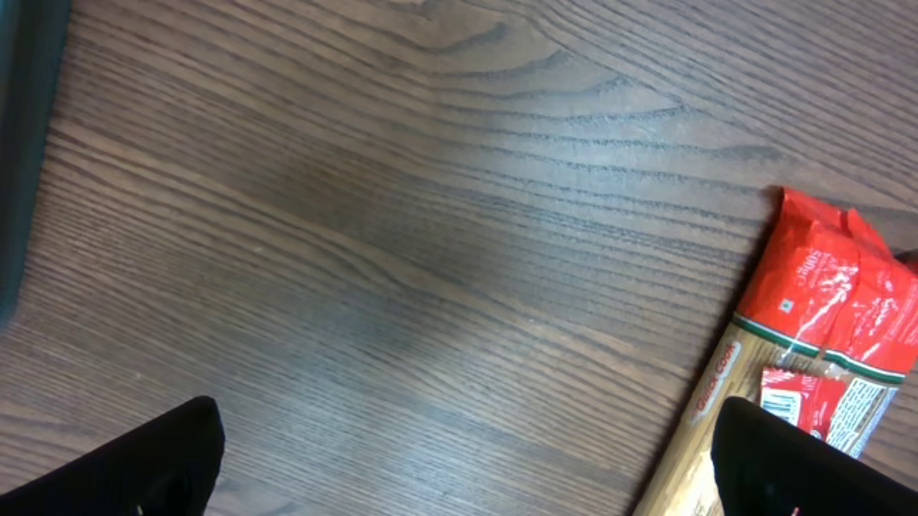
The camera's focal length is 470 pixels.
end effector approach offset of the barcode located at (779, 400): 9.3 cm
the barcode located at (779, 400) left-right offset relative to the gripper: right: 14.8 cm
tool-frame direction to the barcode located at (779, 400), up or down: down
